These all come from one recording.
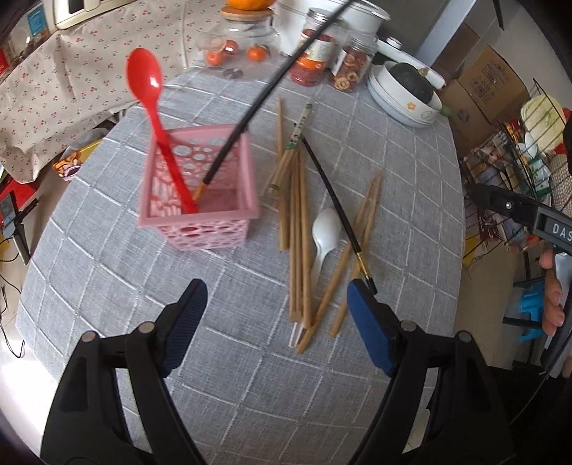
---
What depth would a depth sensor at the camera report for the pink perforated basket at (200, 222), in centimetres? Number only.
12.8

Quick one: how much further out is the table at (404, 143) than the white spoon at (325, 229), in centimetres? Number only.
10.1

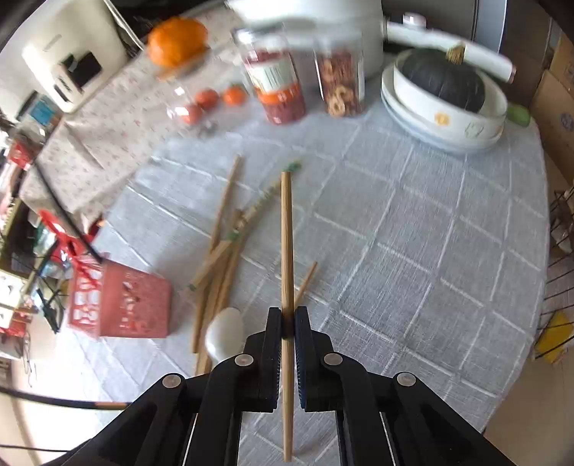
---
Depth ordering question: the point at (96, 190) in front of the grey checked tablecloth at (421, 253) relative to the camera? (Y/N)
N

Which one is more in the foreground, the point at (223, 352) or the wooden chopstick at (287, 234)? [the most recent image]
wooden chopstick at (287, 234)

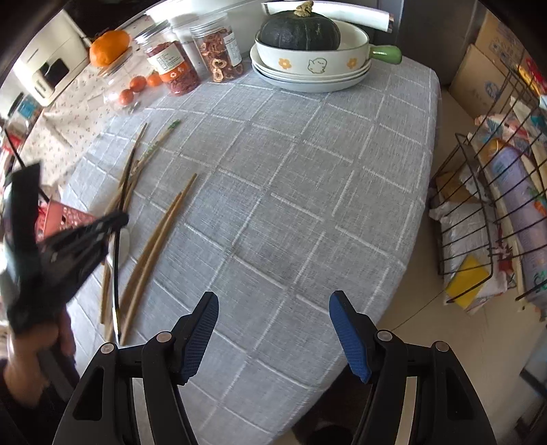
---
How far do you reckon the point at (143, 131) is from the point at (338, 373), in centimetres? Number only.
42.2

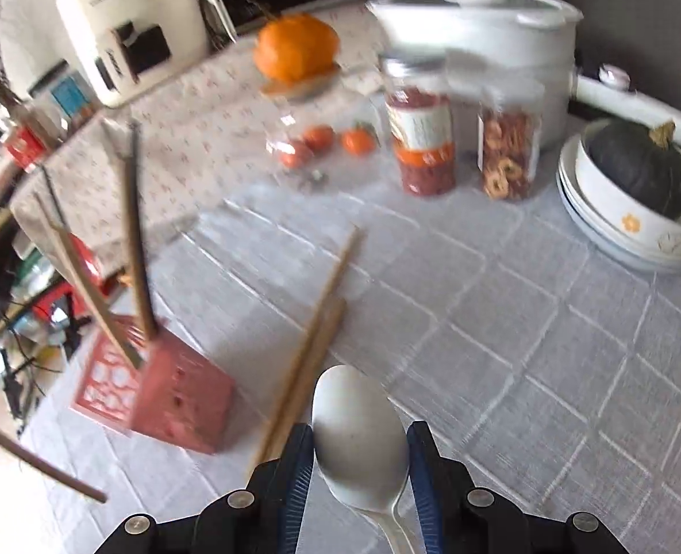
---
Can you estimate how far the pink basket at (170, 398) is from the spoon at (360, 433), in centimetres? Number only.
15.5

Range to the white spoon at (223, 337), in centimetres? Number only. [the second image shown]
19.8

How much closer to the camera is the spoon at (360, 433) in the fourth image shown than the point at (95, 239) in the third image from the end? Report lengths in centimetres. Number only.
22.0

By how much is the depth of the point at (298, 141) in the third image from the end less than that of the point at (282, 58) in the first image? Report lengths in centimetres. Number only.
8.0

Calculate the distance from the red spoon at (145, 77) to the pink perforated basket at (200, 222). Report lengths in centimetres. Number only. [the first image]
11.2

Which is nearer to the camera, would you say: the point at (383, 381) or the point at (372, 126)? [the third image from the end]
point at (383, 381)

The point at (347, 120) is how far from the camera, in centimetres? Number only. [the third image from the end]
27.7

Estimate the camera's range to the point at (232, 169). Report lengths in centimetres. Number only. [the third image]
21.9

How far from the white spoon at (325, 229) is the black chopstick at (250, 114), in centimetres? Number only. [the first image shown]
14.4

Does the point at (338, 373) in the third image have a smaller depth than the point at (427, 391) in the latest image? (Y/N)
Y

